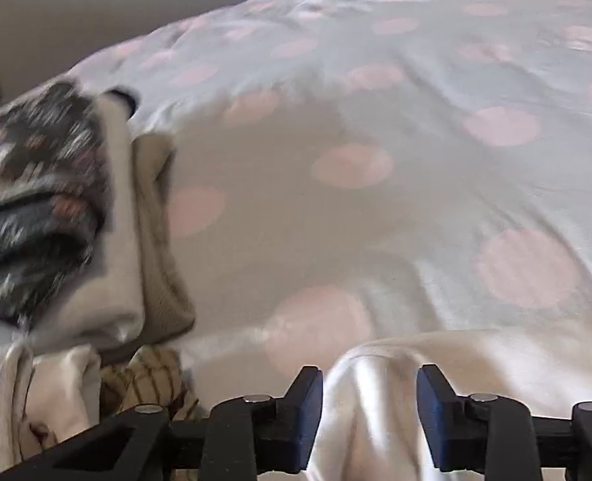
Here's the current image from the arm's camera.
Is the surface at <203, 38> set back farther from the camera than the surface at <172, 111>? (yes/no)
yes

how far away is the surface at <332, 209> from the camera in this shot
Estimated at 15.7 inches.

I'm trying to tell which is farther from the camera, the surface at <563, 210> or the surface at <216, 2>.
The surface at <216, 2>, it's more distant.

